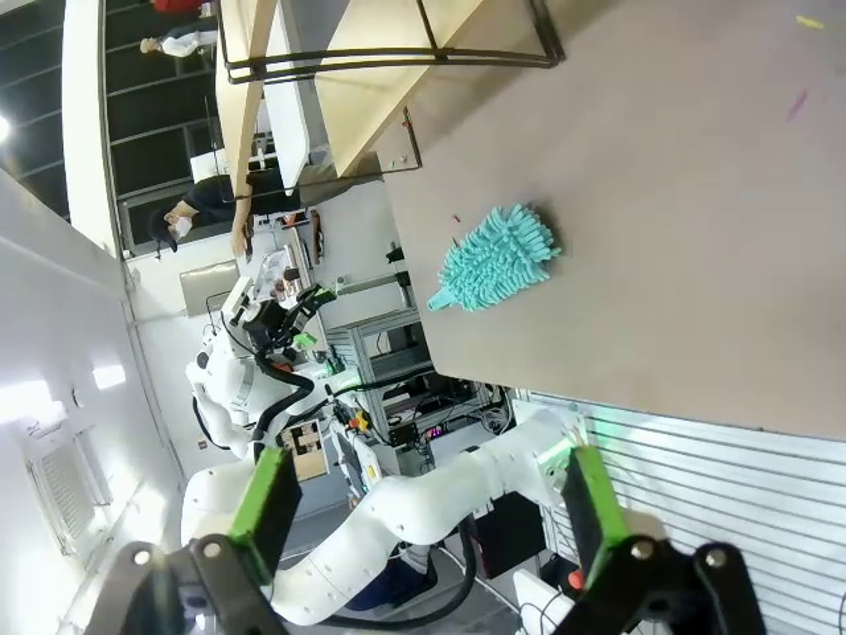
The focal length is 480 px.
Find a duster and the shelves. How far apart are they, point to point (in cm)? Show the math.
Duster: at (496, 258), depth ≈ 64.5 cm
Shelves: at (358, 80), depth ≈ 59.7 cm
Gap in the image plane ≈ 31.2 cm
Depth gap = 64.5 - 59.7 = 4.8 cm
Total distance = √(gap in the image plane² + depth gap²) = √(31.2² + 4.8²) = 31.6 cm
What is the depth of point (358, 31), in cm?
55.4
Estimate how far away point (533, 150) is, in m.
0.568
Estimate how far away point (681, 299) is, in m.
0.432
